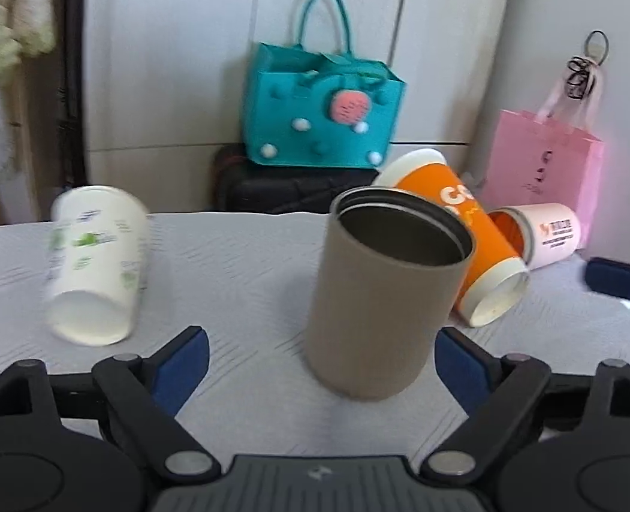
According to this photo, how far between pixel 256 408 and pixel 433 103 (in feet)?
3.575

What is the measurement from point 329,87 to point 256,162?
8.13 inches

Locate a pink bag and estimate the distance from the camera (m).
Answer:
(543, 162), 0.941 m

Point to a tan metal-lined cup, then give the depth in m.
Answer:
[380,293], 0.204 m

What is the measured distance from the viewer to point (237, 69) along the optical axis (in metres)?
0.891

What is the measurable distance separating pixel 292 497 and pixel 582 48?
1152 millimetres

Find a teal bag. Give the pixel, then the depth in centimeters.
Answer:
(320, 111), 80.6 centimeters

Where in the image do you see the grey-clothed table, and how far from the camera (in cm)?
[240, 273], 33.1 cm

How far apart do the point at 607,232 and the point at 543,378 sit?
0.974 m

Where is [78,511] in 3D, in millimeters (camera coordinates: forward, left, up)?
(45, 30, -34)

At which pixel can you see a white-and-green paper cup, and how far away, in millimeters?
(95, 264), 229 millimeters

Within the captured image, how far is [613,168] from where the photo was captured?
0.815 m

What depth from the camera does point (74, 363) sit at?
231 mm

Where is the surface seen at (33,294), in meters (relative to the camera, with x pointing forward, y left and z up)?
(0.265, 0.195, -0.029)

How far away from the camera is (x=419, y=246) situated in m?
0.245

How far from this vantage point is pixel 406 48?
3.311 ft

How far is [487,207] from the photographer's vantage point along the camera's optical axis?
1.122m

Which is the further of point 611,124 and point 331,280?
point 611,124

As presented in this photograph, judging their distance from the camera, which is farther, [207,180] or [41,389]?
[207,180]

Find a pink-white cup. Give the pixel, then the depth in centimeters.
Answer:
(543, 234), 36.3 centimeters

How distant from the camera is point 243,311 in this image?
29.8 cm

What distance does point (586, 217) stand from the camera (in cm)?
87.3

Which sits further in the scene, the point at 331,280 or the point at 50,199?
the point at 50,199
